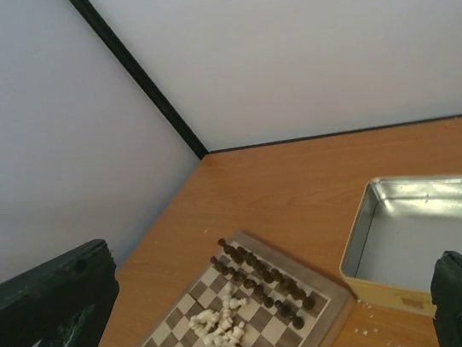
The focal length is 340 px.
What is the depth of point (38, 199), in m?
0.754
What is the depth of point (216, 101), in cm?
93.4
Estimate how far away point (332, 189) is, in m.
0.655
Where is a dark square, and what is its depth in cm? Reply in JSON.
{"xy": [262, 316], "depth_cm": 48.6}
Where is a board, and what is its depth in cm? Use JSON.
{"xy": [269, 332], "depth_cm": 46.1}
